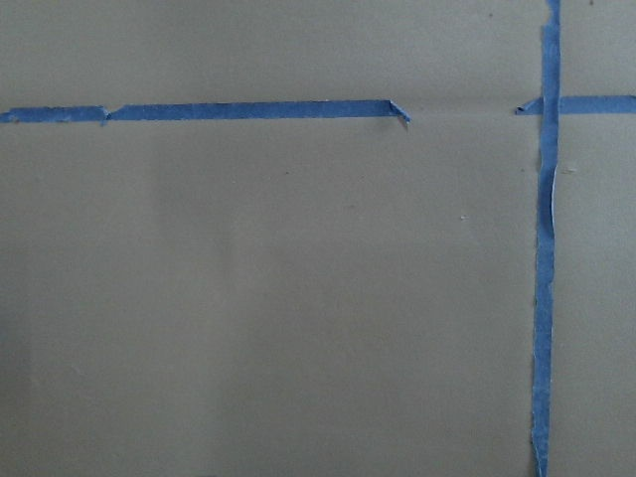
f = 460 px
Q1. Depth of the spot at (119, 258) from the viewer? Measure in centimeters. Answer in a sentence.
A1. The camera is 29.4 centimetres from the spot at (119, 258).

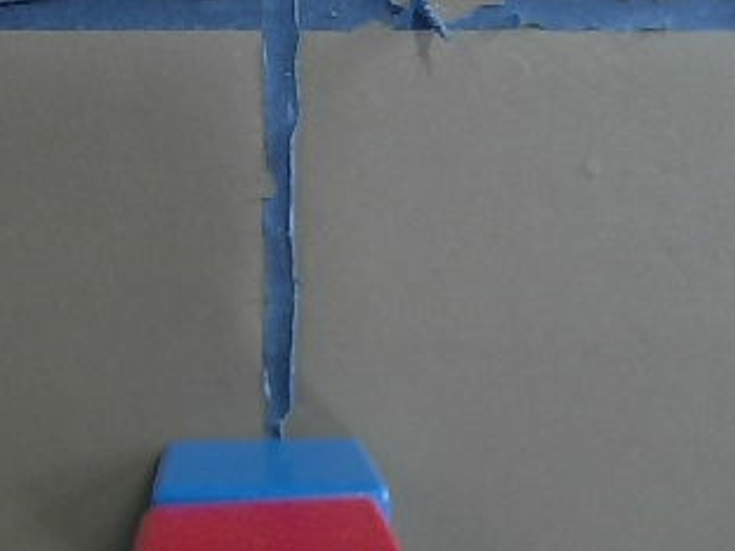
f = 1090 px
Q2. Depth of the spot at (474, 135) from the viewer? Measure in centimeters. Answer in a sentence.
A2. The camera is 31.8 centimetres from the spot at (474, 135).

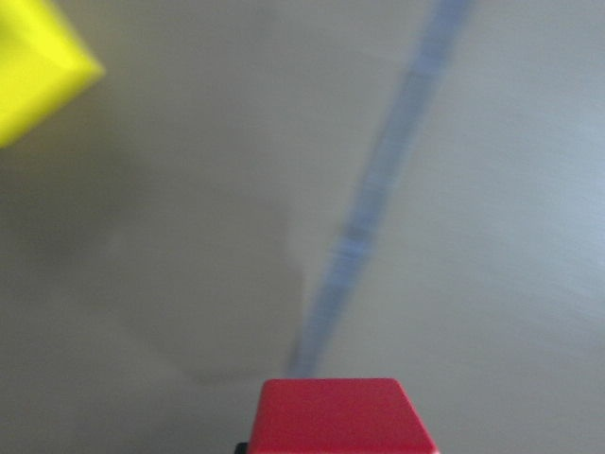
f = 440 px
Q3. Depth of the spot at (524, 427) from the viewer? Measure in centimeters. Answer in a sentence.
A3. The camera is 22.3 centimetres from the spot at (524, 427).

